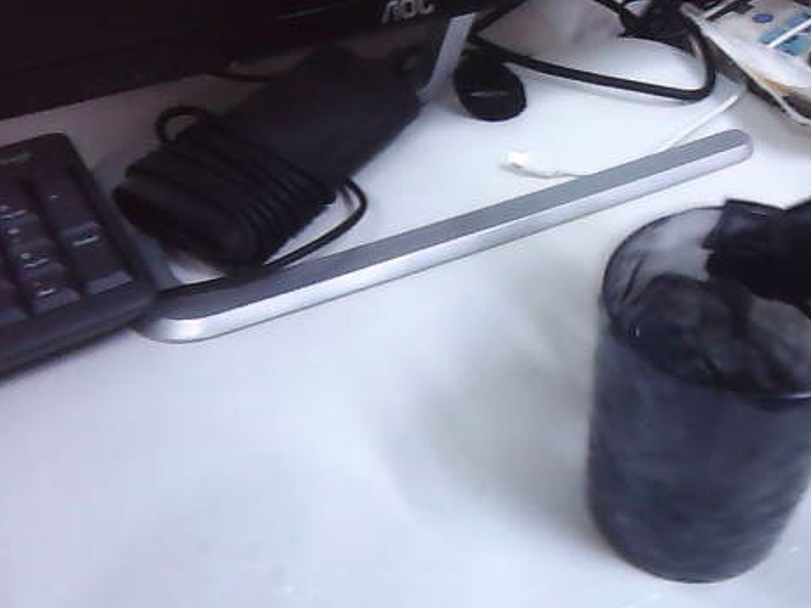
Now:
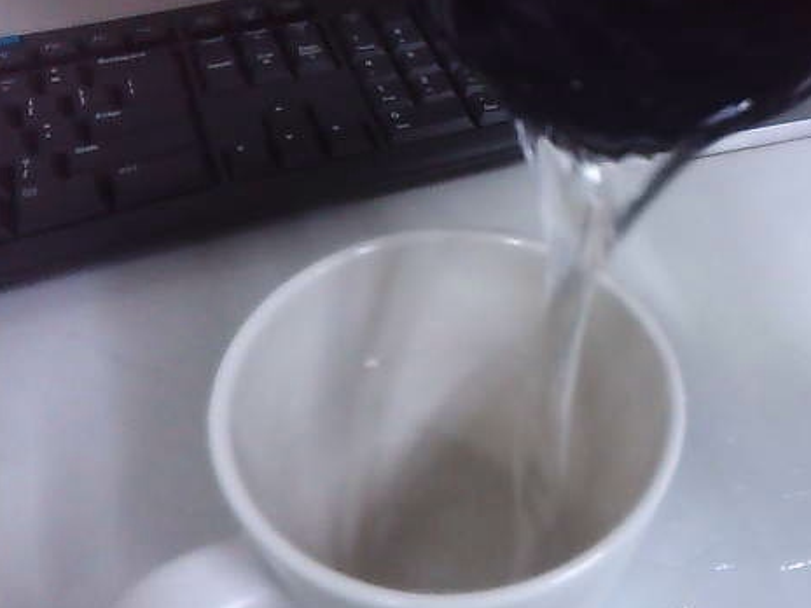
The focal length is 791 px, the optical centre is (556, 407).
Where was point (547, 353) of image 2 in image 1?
out of view
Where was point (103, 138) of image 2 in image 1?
out of view
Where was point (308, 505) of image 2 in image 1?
out of view
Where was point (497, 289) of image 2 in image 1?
out of view
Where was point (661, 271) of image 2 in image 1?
[277, 437]
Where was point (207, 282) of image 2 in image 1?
out of view
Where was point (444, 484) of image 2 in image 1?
out of view
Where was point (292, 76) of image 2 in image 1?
out of view
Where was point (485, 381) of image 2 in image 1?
out of view
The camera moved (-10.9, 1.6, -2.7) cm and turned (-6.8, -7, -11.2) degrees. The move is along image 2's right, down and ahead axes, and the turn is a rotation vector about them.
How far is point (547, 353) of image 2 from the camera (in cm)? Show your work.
Match in image 1: out of view, so can't triangulate
Depth ≈ 18.2 cm
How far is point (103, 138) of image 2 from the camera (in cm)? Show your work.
Match in image 1: out of view, so can't triangulate
Depth ≈ 31.5 cm
